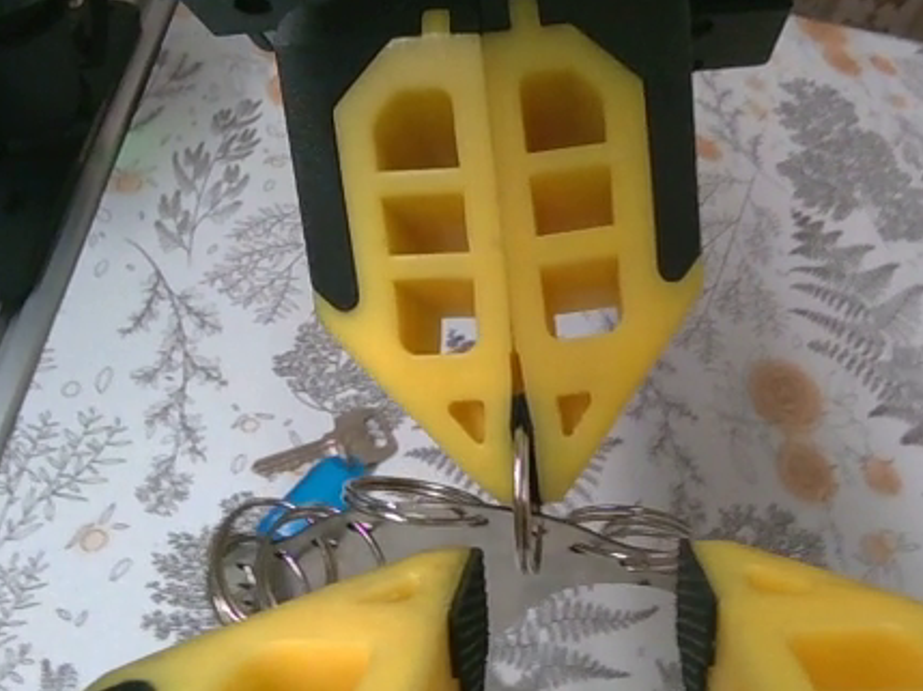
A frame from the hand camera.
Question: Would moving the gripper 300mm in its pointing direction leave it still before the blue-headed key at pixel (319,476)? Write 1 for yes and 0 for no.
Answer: 0

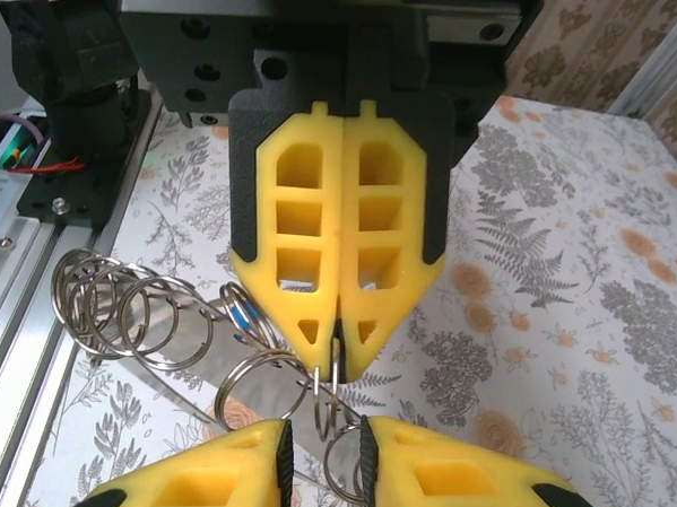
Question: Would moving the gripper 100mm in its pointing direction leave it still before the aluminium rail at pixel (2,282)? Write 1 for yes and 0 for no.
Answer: 1

